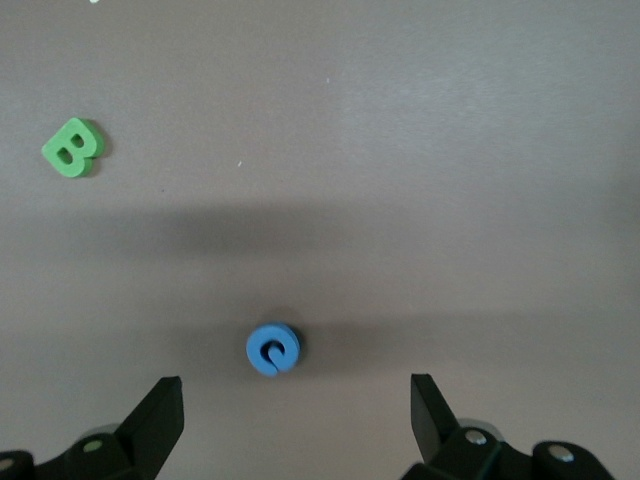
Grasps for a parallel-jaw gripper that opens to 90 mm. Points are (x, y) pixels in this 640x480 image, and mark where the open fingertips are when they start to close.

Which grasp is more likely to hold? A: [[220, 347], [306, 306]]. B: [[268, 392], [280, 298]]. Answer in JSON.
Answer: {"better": "B", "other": "slips"}

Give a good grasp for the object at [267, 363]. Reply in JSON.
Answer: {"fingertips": [[233, 329], [315, 360]]}

